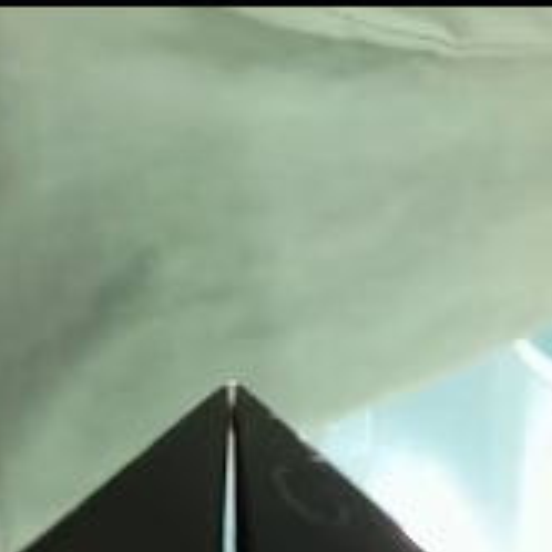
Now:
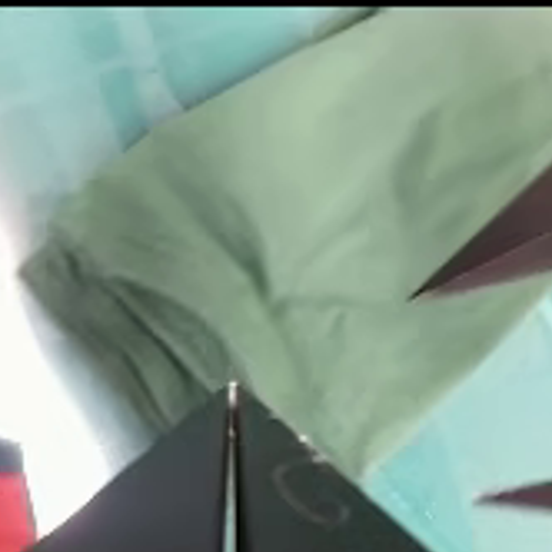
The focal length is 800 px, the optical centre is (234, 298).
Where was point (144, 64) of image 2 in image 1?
out of view
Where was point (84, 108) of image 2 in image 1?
out of view
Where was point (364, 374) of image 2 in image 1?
[304, 378]
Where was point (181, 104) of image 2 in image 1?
out of view
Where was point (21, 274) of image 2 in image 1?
out of view
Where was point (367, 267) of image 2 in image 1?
[350, 215]
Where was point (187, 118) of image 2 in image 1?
out of view
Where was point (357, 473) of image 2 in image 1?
hidden
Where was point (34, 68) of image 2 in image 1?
out of view
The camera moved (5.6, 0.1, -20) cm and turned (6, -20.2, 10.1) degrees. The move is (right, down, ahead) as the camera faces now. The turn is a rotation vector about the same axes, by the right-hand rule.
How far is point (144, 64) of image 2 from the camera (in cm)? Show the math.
In image 1: out of view, so can't triangulate
Depth ≈ 43.6 cm
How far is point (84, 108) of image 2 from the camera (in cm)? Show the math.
In image 1: out of view, so can't triangulate
Depth ≈ 43.1 cm
